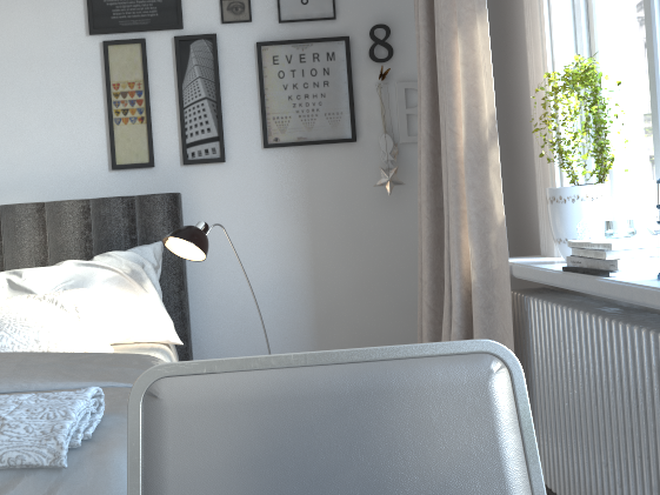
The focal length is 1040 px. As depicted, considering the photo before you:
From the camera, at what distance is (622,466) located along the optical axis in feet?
7.95

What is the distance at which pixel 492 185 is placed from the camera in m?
3.11

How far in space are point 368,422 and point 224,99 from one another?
121 inches

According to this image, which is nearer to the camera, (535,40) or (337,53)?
(535,40)

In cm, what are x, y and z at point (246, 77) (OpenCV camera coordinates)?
(-33, -67, 406)

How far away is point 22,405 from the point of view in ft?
6.87

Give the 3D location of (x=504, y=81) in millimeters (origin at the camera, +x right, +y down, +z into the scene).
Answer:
(610, -584, 3696)

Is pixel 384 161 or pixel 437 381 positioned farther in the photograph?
pixel 384 161

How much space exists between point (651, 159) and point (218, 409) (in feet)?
6.56

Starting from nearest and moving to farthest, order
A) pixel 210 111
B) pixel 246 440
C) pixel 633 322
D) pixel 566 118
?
pixel 246 440, pixel 633 322, pixel 566 118, pixel 210 111

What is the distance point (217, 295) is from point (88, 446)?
2.11 m

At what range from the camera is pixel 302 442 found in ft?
3.58

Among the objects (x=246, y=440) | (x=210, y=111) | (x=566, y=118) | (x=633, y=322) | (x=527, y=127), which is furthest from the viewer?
(x=210, y=111)

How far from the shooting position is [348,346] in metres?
4.13

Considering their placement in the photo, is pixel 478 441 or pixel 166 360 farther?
pixel 166 360

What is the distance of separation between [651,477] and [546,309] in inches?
28.2

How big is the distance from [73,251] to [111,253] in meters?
0.19

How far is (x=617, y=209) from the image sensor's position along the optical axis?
8.39 feet

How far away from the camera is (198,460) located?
1079 mm

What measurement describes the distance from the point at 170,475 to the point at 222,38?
10.4 feet

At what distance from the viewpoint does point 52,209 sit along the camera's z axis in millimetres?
3842

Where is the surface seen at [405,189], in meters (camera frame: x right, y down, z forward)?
(0.29, -0.23, 4.13)

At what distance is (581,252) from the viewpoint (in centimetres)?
255
